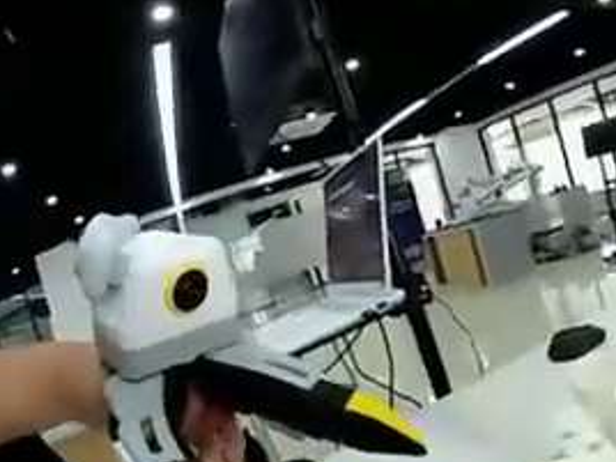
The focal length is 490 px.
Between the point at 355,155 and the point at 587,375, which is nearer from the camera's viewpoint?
the point at 587,375

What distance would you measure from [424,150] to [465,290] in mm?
1749

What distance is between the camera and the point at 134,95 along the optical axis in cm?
385.0

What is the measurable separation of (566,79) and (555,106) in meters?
0.38

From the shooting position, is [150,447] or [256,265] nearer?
[150,447]

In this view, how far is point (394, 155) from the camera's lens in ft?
18.06

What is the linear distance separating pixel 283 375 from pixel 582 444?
0.24m

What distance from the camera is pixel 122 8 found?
2.71 metres

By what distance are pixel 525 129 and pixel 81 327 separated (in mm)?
5658

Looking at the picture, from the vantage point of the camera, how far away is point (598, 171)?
4627 millimetres

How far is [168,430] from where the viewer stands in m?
0.21

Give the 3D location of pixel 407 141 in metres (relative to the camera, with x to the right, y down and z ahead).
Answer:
(1.126, -1.062, 5.563)

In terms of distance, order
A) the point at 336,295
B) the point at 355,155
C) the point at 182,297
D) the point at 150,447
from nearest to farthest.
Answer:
the point at 150,447
the point at 182,297
the point at 355,155
the point at 336,295

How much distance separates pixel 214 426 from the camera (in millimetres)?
273

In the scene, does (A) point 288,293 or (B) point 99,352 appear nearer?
(B) point 99,352

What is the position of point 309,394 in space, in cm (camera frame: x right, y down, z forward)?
(-0.2, 8.5, 24.6)

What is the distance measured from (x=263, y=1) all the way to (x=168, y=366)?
65.7 centimetres

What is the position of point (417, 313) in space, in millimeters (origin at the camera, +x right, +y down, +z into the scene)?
(198, 151, 857)

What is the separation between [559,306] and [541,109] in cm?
292.0

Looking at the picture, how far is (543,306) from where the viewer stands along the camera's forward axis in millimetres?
3322

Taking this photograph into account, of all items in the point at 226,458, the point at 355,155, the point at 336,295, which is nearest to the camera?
the point at 226,458

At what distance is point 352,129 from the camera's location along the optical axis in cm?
88.9

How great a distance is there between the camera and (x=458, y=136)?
5.49 m
